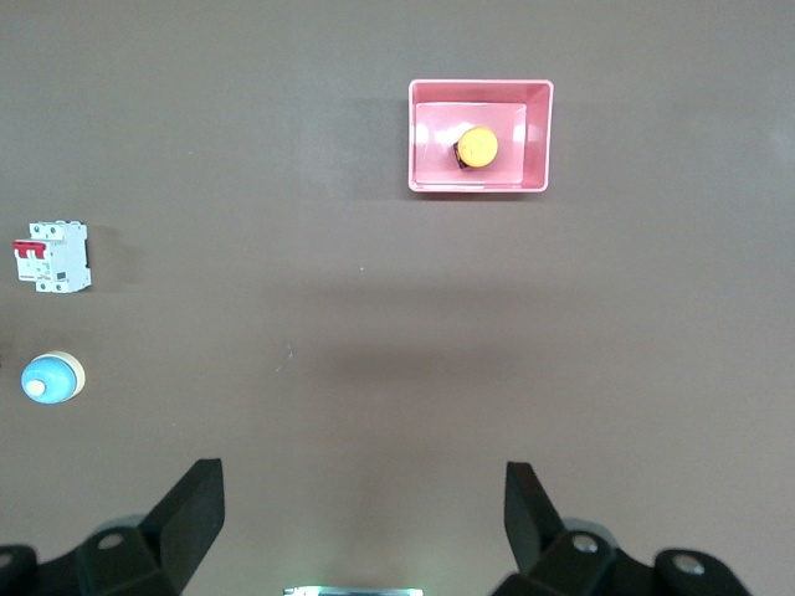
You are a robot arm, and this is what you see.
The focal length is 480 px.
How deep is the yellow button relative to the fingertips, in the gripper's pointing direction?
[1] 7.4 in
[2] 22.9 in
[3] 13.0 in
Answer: [3]
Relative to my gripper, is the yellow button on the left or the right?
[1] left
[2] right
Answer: [2]
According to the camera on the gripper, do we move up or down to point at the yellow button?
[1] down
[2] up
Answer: [2]
